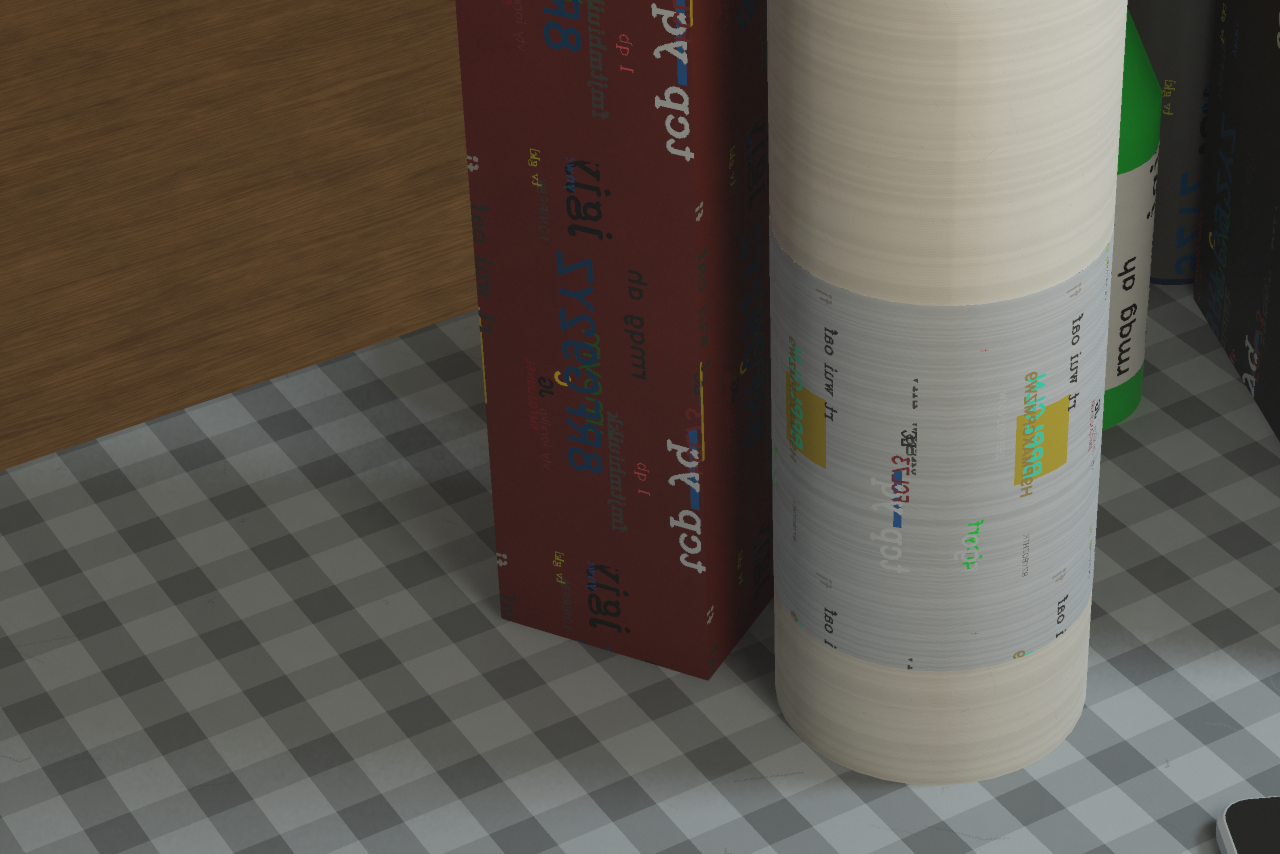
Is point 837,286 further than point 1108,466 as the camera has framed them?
No

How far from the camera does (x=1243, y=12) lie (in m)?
0.970

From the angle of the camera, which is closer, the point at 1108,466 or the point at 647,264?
the point at 647,264

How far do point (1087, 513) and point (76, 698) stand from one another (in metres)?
0.293

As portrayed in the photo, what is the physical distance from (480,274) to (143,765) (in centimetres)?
16.7

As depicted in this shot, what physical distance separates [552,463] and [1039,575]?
5.64 inches

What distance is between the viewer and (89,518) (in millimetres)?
977

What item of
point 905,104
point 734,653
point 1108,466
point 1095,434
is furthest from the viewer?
point 1108,466

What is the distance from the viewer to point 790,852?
84.1cm

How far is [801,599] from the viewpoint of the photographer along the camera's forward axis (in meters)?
0.851

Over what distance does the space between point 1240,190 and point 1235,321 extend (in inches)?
1.81

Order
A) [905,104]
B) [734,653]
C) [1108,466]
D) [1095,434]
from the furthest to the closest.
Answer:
[1108,466]
[734,653]
[1095,434]
[905,104]

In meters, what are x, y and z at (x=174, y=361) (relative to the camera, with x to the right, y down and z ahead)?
(-0.332, -0.047, 2.253)

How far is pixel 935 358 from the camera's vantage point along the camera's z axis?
30.79 inches

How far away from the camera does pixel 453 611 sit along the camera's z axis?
932mm

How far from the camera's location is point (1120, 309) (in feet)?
3.196

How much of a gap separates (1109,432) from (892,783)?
0.183 m

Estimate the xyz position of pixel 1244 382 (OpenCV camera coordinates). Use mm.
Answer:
(194, -14, 1014)

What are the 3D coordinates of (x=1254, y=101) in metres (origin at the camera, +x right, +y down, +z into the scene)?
(0.189, -0.100, 0.970)

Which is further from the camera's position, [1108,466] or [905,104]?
[1108,466]

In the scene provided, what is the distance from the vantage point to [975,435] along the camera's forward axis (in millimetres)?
795

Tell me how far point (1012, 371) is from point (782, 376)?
0.065m

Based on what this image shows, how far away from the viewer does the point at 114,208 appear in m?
2.433
